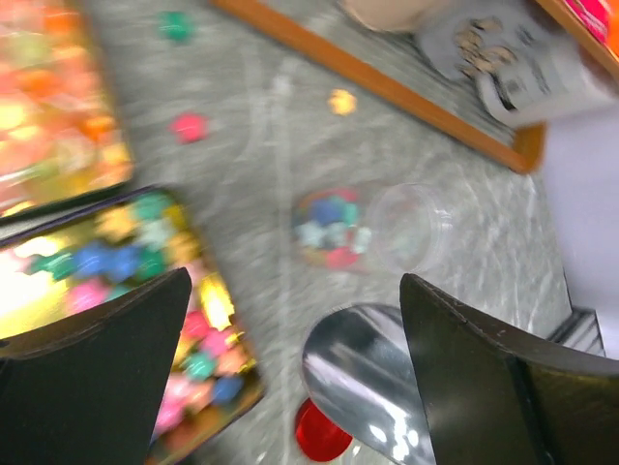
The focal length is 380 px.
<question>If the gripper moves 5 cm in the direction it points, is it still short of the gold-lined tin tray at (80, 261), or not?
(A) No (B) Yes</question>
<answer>(B) Yes</answer>
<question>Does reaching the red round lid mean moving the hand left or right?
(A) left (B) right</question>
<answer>(B) right</answer>
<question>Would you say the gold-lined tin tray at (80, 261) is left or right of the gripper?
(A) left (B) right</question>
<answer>(A) left</answer>
